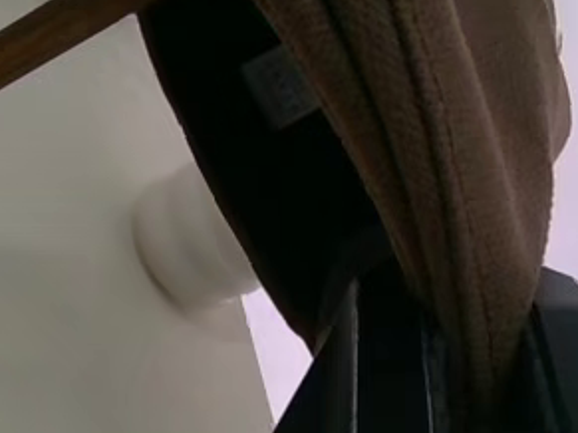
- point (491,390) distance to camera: 7 centimeters.
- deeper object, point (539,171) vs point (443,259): Point (539,171).
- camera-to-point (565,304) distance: 7 centimeters.
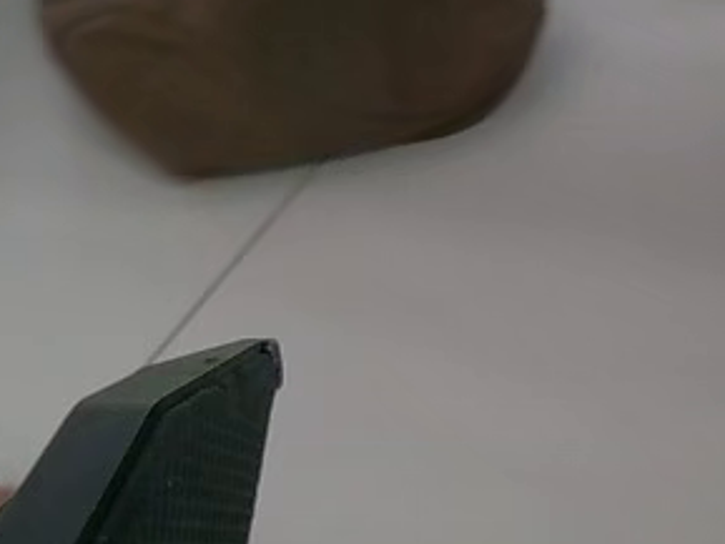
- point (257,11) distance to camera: 44 centimeters.
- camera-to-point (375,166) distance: 46 centimeters.
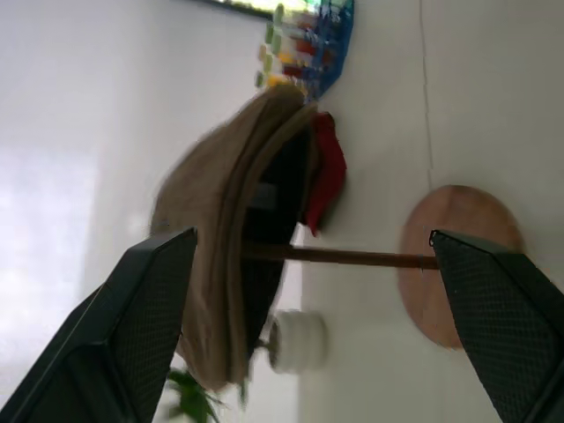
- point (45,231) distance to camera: 74 centimeters.
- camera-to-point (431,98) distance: 37 centimeters.
